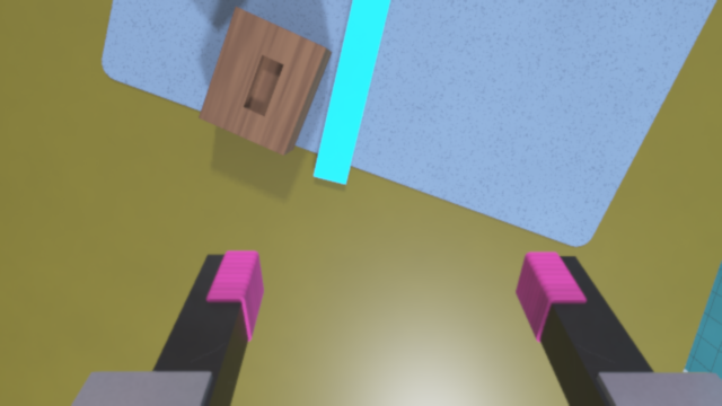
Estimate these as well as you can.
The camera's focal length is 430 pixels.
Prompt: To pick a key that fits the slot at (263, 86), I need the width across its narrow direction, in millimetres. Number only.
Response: 17

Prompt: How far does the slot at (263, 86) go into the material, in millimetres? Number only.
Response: 8

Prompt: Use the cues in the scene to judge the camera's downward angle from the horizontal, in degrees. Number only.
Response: 76

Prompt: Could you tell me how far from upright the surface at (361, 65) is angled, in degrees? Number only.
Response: 90

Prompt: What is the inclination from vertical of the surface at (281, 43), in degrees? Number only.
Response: 90

